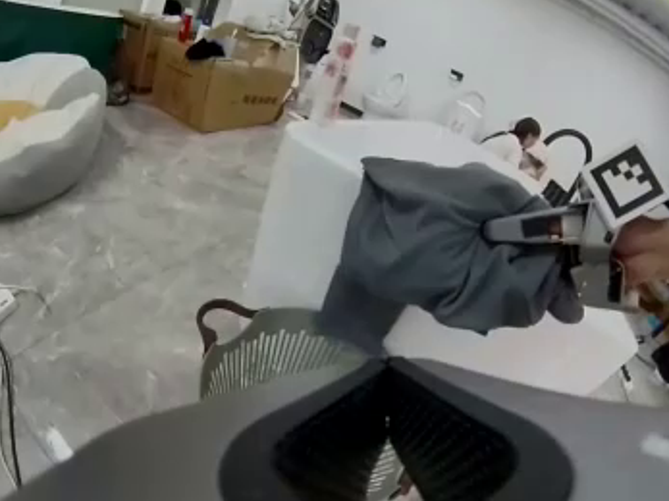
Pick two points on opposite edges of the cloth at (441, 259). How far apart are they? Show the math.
True size ≈ 20.4 cm
Endpoints: (427, 164), (452, 326)
Size in pixels = √((452 − 427)² + (326 − 164)²) = 164 px
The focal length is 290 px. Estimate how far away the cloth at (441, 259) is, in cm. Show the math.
Depth = focal length × true size ÷ size in pixels = 290 × 20.4 ÷ 164 = 36.1 cm
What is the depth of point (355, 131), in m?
0.74
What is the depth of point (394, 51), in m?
3.40
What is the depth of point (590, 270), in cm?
24.3
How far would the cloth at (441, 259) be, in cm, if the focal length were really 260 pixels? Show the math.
Depth = focal length × true size ÷ size in pixels = 260 × 20.4 ÷ 164 = 32.3 cm
